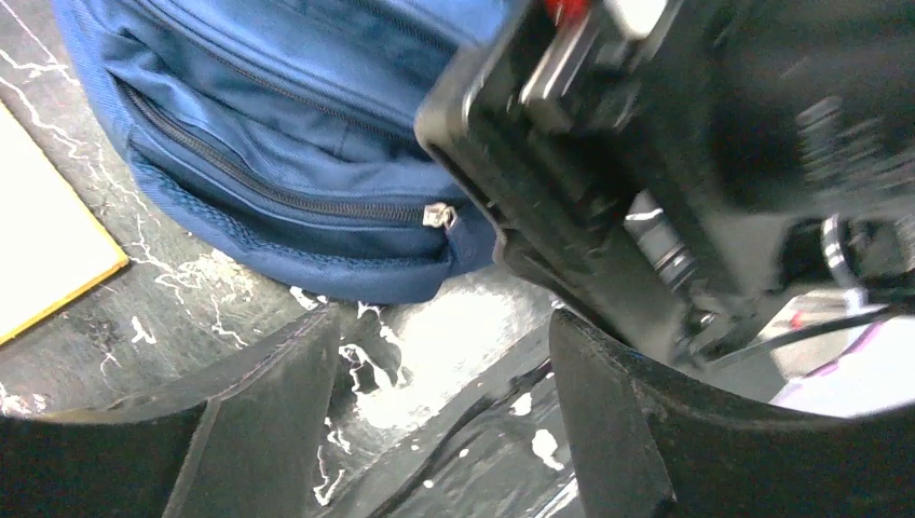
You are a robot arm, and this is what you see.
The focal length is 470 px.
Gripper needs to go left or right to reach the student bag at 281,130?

left

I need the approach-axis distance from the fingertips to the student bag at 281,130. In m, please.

0.089 meters

